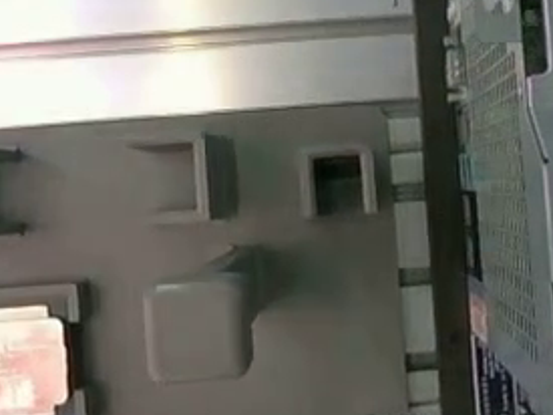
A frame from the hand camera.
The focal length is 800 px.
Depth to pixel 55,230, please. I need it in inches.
15.0
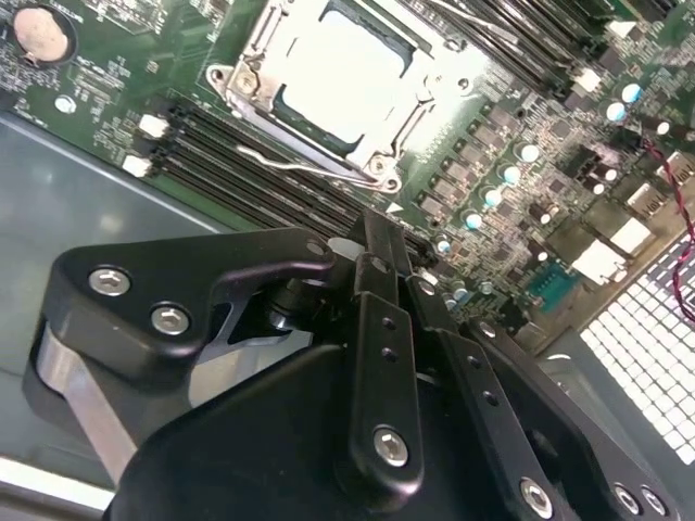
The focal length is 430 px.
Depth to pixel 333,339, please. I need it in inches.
4.0
